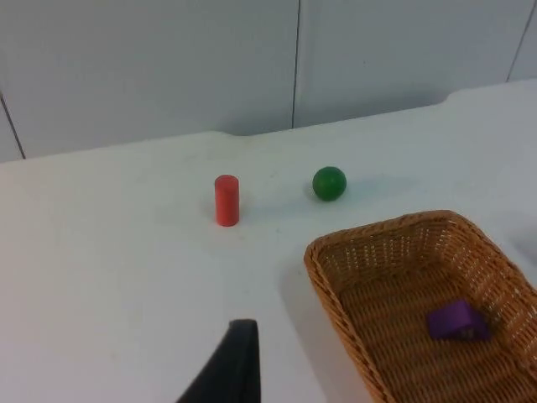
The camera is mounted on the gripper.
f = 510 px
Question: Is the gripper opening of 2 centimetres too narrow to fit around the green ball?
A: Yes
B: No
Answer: A

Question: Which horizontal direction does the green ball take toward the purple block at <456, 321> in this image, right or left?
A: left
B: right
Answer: B

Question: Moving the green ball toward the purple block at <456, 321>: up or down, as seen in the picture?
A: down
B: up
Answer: A

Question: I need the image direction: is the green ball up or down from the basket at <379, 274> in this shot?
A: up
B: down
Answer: A

